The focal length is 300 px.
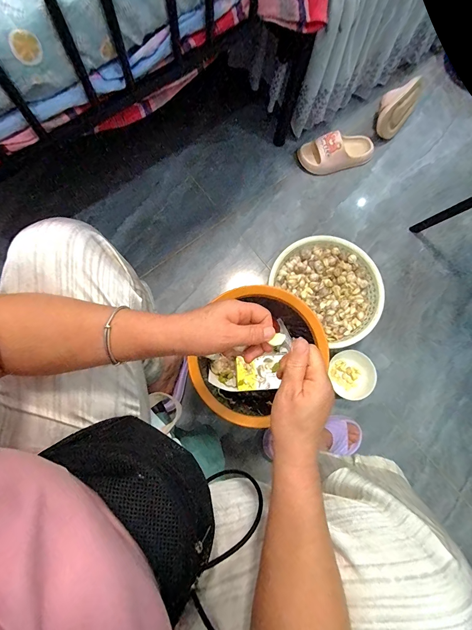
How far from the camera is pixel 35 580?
0.633ft

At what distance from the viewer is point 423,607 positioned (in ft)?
0.914

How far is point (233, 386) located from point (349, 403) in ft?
1.146

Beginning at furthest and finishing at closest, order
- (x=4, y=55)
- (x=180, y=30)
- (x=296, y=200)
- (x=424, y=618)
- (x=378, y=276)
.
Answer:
(x=296, y=200) → (x=378, y=276) → (x=180, y=30) → (x=4, y=55) → (x=424, y=618)

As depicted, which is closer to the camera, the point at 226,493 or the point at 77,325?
the point at 77,325

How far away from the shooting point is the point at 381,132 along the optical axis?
93.8cm

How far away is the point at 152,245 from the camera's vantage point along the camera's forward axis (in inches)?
35.75

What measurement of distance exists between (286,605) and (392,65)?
4.442 ft

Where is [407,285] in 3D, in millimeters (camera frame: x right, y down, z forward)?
(497, -86, 879)

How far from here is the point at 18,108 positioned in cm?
43.2

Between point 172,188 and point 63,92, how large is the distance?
19.61 inches

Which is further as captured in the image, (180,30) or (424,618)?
(180,30)

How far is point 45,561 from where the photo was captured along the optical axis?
0.204 m

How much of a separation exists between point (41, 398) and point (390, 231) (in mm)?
970

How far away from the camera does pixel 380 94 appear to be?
1.010 meters

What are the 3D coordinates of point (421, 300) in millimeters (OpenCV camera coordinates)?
(530, -41, 868)

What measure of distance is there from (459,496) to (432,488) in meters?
0.059

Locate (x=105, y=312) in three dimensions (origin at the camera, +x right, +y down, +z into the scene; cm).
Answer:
(-14.7, -0.3, 34.2)

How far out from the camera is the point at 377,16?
29.59 inches

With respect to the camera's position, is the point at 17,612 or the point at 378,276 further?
the point at 378,276

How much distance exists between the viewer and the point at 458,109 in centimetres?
102.4

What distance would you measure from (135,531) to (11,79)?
0.604 meters

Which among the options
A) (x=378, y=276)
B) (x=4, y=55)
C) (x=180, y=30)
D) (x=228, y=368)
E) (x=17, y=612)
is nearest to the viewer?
(x=17, y=612)
